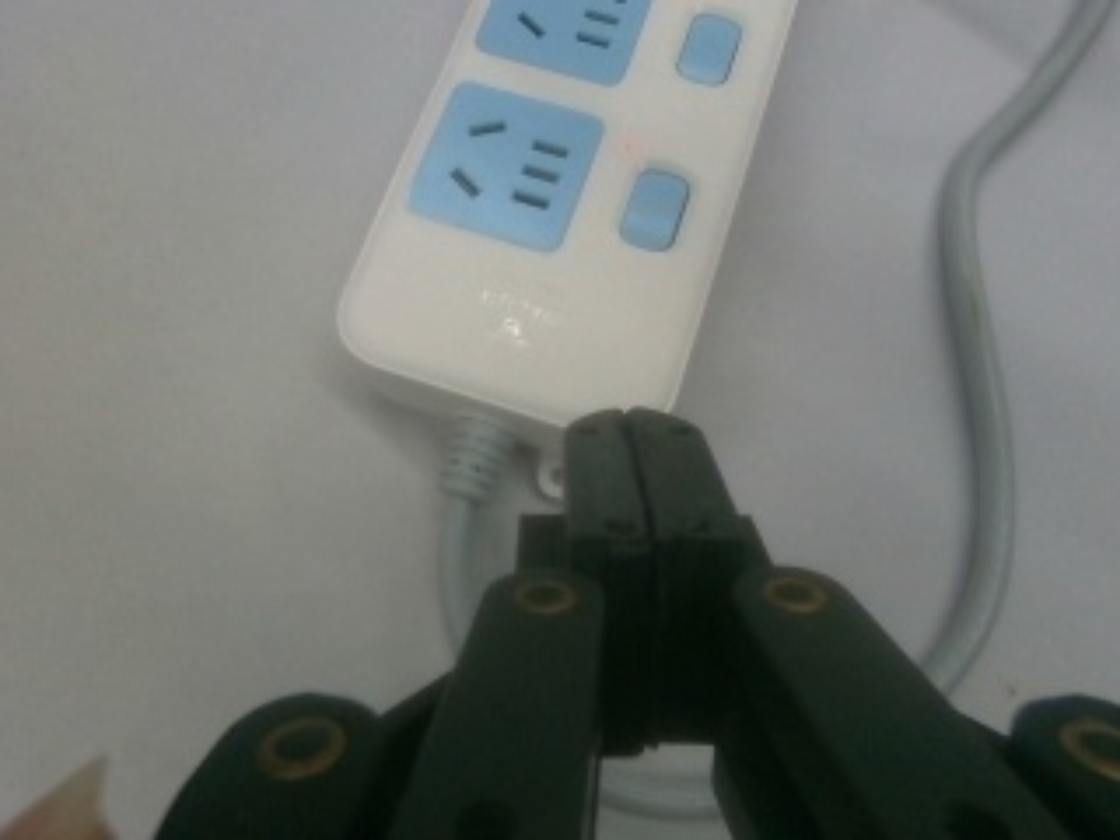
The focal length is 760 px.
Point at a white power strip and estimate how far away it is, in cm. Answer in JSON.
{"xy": [526, 288], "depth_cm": 15.2}
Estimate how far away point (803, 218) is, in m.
0.189
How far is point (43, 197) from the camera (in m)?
0.189
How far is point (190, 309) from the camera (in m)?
0.181
